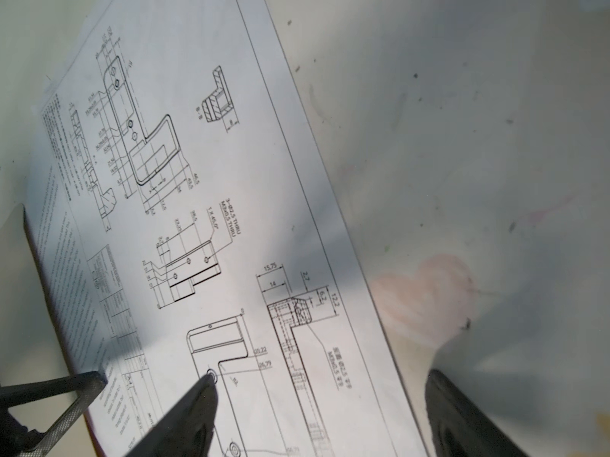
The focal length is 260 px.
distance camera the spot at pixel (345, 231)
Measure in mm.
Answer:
roughly 102 millimetres
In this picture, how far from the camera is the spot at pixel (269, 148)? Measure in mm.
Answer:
roughly 115 millimetres
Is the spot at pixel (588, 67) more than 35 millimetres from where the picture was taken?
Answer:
yes
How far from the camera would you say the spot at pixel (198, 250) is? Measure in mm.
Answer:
roughly 143 millimetres
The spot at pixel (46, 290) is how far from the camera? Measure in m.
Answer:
roughly 0.240 metres
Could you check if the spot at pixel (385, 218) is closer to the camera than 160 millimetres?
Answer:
yes
